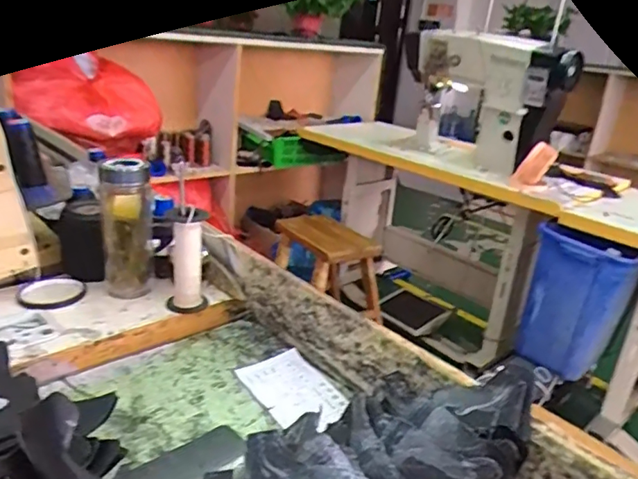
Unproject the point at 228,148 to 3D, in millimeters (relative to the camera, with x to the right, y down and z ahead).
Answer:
(-364, -364, 2114)

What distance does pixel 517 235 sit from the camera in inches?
68.06

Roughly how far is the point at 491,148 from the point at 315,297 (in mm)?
1283

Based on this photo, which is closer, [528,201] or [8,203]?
[8,203]

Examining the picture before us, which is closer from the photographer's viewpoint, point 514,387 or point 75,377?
point 514,387

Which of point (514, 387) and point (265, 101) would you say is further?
point (265, 101)

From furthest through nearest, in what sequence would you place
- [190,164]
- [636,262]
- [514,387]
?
[190,164] > [636,262] > [514,387]

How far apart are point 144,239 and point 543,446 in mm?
629

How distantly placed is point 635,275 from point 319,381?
3.763 ft

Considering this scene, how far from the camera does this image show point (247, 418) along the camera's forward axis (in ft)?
1.984

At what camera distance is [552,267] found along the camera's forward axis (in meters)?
1.527

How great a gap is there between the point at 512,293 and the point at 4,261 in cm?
153.3

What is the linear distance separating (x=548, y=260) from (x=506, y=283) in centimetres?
28.9

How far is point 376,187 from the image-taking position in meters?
2.347

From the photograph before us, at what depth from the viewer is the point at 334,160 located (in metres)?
2.506

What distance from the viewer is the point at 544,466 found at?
1.625 feet

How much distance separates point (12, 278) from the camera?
2.585 feet

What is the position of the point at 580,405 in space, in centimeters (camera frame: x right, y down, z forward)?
(90.9, 57.8, 183.0)

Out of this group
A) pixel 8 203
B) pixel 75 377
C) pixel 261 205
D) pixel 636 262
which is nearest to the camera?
pixel 75 377

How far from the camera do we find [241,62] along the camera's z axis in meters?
2.046

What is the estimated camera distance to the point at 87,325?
0.716 metres

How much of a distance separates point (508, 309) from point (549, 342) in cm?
23.5

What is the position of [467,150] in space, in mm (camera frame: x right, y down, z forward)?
(565, -337, 2006)
